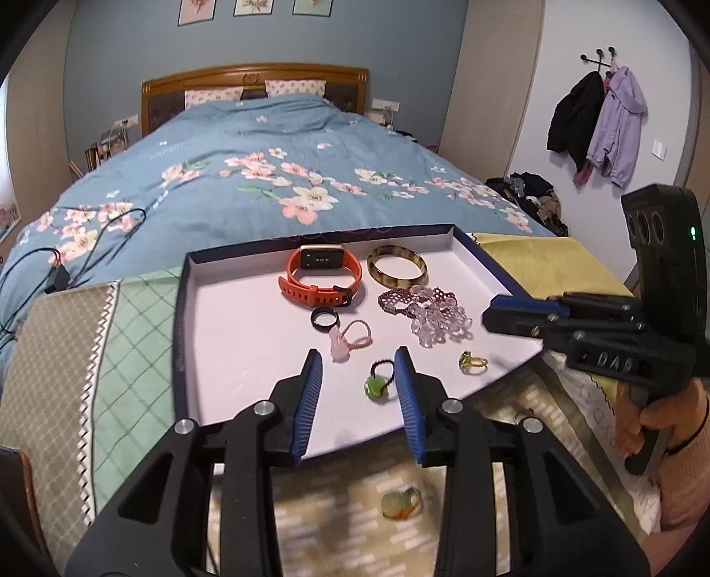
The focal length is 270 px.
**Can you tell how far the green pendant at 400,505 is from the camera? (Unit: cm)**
11.0

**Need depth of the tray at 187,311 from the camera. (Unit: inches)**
7.1

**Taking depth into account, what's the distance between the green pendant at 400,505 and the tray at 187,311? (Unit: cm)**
19.7

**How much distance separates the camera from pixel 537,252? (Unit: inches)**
14.5

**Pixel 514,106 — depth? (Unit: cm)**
144.6

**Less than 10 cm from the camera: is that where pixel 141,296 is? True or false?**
false

